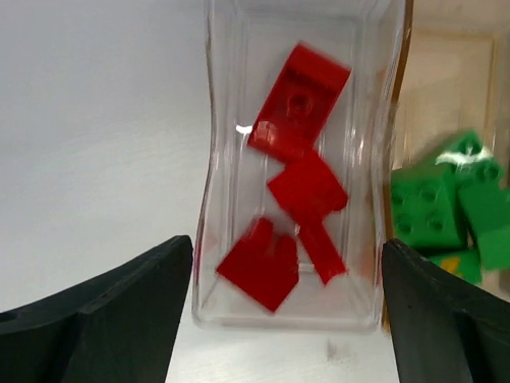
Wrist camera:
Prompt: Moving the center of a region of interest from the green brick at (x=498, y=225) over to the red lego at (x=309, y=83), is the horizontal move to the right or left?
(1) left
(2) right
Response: (1)

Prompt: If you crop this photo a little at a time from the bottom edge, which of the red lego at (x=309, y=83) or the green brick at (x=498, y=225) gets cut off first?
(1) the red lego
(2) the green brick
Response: (2)

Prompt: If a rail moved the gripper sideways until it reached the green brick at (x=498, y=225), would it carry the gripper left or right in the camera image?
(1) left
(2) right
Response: (2)

